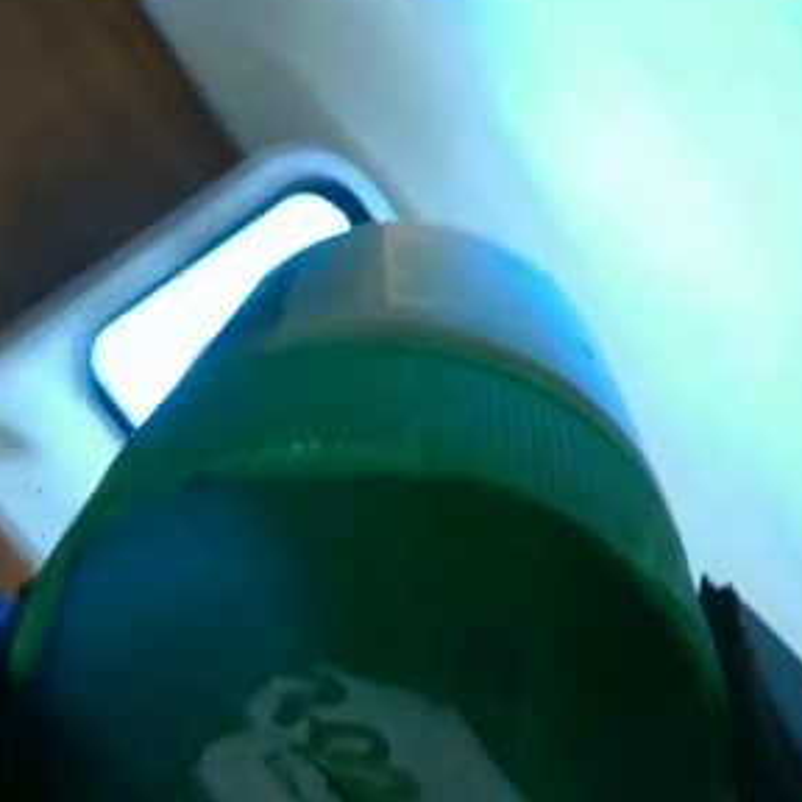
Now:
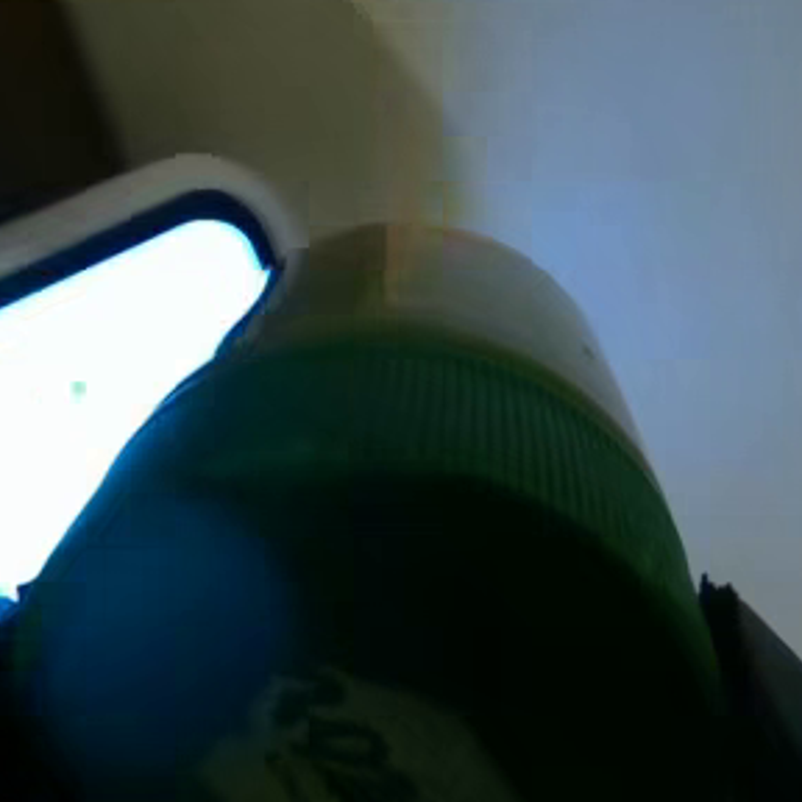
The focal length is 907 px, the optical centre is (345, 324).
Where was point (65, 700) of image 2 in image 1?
on the gripper
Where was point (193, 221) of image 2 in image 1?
[292, 195]
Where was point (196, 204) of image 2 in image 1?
[293, 184]
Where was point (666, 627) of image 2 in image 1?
on the gripper
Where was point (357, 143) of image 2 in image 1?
[421, 103]
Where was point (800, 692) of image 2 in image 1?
on the gripper
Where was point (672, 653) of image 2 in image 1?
on the gripper
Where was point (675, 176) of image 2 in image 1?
[675, 69]
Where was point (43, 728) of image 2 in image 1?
on the gripper
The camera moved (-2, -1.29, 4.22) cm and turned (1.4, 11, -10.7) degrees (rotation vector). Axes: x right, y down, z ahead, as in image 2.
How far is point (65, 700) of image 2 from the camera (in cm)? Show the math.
In image 1: it moves with the camera, so can't triangulate
Depth ≈ 7.5 cm
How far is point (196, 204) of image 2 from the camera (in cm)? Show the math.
In image 1: (293, 184)
Lens distortion: small
With the camera's turn undone = (293, 184) rotated by (-1.4, -11, 10.7) degrees = (142, 179)
Shift in x = 142 − 196 = -54 px
Pixels from centre = 142 − 345 = -203 px
Depth = (focal length × move right − pixels from centre × move ahead) ÷ shift = (907 × (-2) − (-203) × 4.22) ÷ (-54) = (-1814 − (-856.66)) ÷ (-54) = -957.34 ÷ (-54) = 17.7 cm
